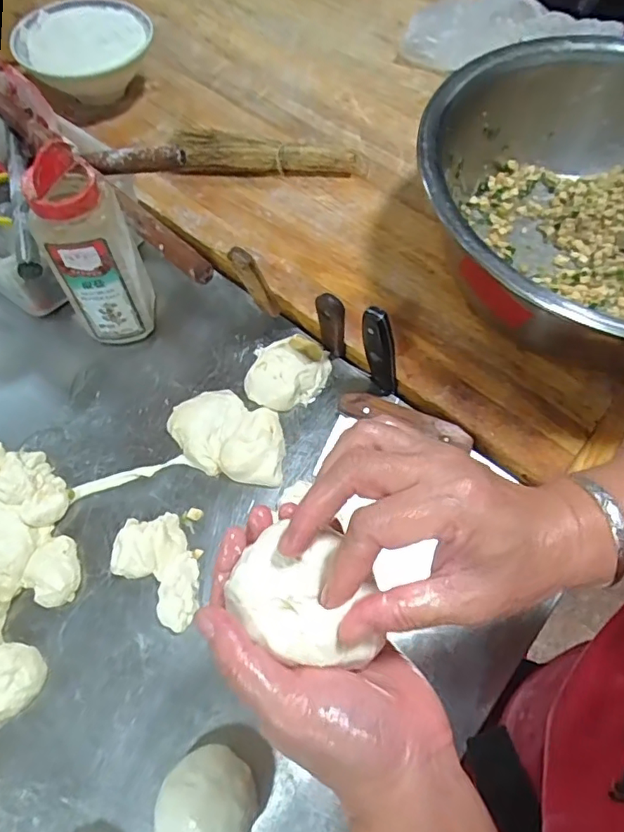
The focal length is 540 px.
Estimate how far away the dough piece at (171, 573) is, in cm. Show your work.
Edges: (174, 514), (174, 633)
Physical span ≈ 11.5 cm
Span in pixels = 633 - 514 = 119 px
Depth = focal length · physical span / span in pixels = 540 · 11.5 / 119 = 52.2 cm
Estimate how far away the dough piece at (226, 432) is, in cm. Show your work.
Edges: (167, 430), (283, 430)
Physical span ≈ 12.5 cm
Span in pixels = 283 - 167 = 116 px
Depth = focal length · physical span / span in pixels = 540 · 12.5 / 116 = 58.2 cm
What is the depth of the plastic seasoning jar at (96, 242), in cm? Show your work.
Edges: (40, 148), (136, 342)
Physical span ≈ 23.1 cm
Span in pixels = √((136 - 40)² + (342 - 148)²) = 216 px
Depth = focal length · physical span / span in pixels = 540 · 23.1 / 216 = 57.8 cm
